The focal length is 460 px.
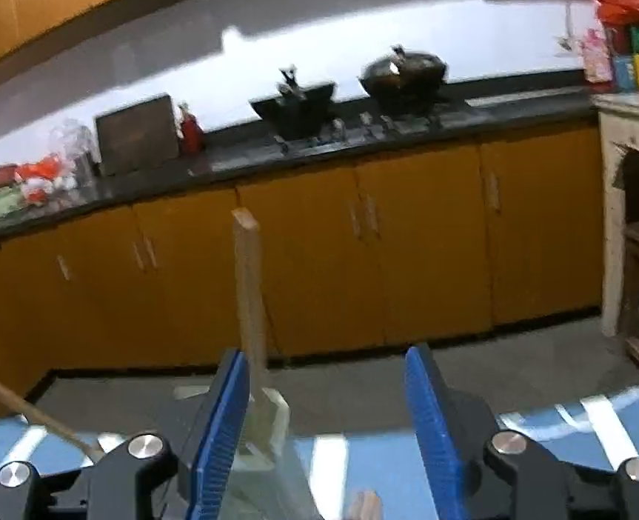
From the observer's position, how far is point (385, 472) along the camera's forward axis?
373 mm

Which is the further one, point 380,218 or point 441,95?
point 441,95

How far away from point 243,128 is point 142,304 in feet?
2.751

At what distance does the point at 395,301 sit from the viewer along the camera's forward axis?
1493 mm

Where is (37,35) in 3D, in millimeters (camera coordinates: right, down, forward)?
(-1178, -916, 1461)

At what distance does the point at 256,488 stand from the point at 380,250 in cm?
122.1

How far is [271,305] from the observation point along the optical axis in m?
1.549

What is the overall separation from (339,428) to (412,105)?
1079 millimetres

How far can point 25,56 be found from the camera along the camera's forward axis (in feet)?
5.420

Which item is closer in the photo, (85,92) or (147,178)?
(147,178)

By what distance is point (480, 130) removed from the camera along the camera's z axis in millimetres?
1246

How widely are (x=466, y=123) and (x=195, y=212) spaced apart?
895mm

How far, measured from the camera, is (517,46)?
161.6 cm

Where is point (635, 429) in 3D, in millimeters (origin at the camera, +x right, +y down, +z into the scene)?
(288, 159, 325)

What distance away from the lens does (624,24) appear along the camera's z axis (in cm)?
138.2

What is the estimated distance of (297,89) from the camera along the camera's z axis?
4.622ft

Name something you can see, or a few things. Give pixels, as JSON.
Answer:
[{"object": "upright wooden stick", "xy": [249, 295]}]

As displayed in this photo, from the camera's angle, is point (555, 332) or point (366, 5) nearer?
point (555, 332)
